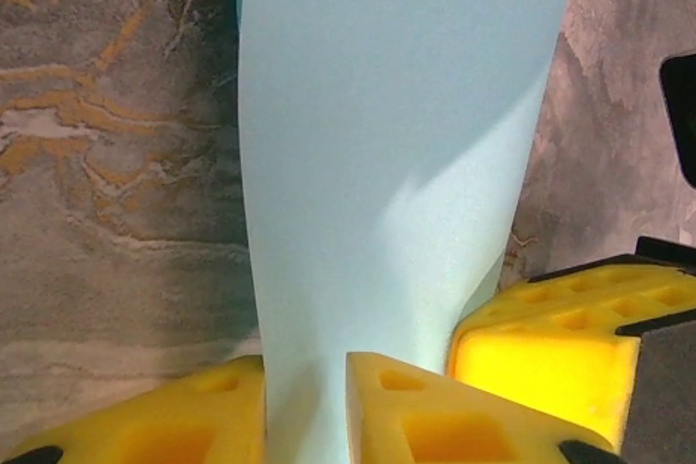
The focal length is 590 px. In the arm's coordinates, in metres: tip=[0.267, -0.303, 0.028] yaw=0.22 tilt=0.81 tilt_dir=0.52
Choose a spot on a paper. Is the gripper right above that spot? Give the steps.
Paper: pixel (410, 102)
Where the gripper would land: (258, 357)
Gap right in the image ≈ 0.040 m
Gap up in the image ≈ 0.040 m
Image right, in the arm's axes = (cos(yaw), sin(yaw)) = (cos(0.22), sin(0.22)) = (0.976, 0.218)
Image up, in the arm's axes = (-sin(yaw), cos(yaw)) = (-0.218, 0.976)
Move = gap right · image right + gap up · image up = 0.040 · (0.976, 0.218) + 0.040 · (-0.218, 0.976) = (0.030, 0.048) m
New position = tip + move = (0.267, -0.303) + (0.030, 0.048) = (0.297, -0.255) m
Length of the move = √(0.030² + 0.048²) = 0.057 m
Lined up (within 0.02 m)? 0.057 ≥ 0.02, so no
